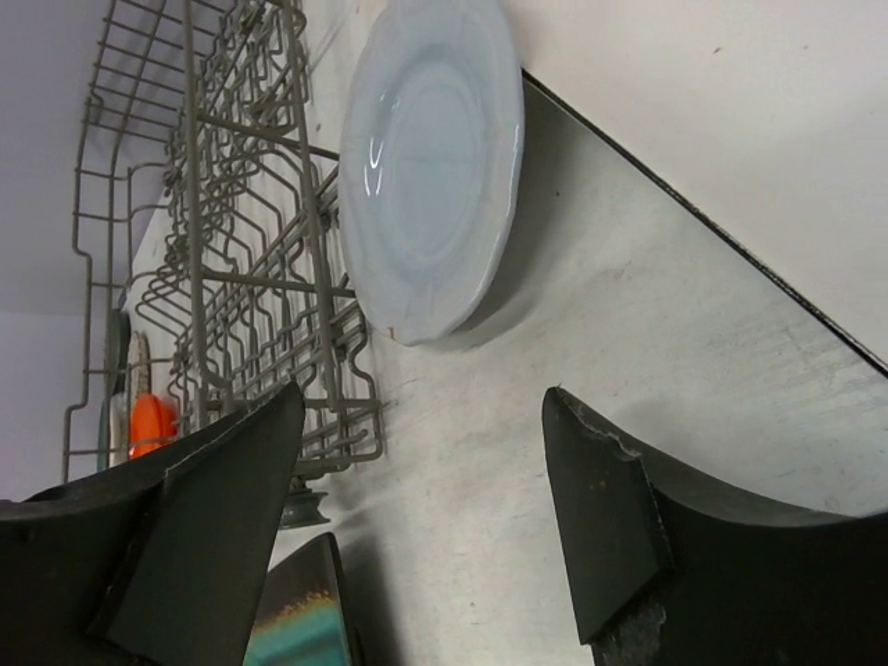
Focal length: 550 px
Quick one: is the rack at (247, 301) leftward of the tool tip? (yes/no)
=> yes
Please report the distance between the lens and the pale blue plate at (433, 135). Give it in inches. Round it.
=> 9 in
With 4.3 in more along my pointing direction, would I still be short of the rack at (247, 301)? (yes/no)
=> yes
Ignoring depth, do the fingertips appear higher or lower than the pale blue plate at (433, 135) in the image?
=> lower
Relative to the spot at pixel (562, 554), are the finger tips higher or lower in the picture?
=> higher
